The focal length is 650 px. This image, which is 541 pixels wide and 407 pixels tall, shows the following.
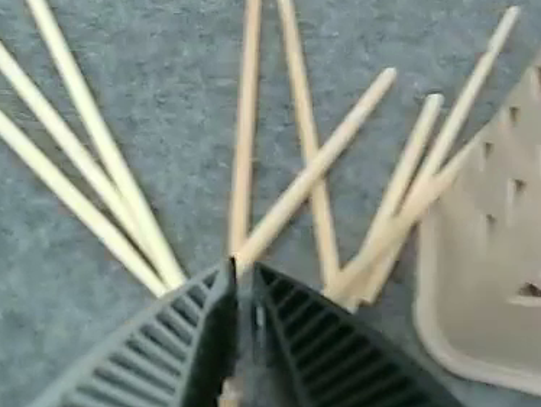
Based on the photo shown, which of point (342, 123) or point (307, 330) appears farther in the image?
point (342, 123)

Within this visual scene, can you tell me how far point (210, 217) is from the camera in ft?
0.715

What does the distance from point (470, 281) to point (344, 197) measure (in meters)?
0.061

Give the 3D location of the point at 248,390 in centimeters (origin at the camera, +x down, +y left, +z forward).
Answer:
(5.3, 0.6, 18.9)

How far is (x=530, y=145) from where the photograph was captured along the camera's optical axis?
0.166 m

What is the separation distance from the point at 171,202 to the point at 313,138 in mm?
59

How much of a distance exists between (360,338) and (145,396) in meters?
0.034

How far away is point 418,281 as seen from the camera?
0.218 meters

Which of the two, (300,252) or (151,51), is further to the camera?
(151,51)

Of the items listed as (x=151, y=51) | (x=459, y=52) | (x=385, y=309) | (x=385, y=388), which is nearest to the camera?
(x=385, y=388)

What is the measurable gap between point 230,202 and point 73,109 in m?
0.064

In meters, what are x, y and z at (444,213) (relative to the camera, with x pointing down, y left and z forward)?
(0.004, -0.059, 0.220)

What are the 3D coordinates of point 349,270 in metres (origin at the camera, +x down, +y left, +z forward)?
(0.022, -0.026, 0.212)

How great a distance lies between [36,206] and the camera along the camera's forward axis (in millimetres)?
207

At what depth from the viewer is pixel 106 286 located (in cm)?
19.7

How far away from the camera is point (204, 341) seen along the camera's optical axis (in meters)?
0.107

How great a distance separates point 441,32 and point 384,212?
0.367 feet

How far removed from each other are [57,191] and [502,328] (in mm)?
140

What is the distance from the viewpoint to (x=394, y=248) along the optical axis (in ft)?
0.732

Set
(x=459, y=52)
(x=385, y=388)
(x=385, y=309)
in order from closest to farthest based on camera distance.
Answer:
1. (x=385, y=388)
2. (x=385, y=309)
3. (x=459, y=52)

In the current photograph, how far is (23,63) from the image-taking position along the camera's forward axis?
0.237 meters

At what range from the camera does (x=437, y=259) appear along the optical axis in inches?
8.55
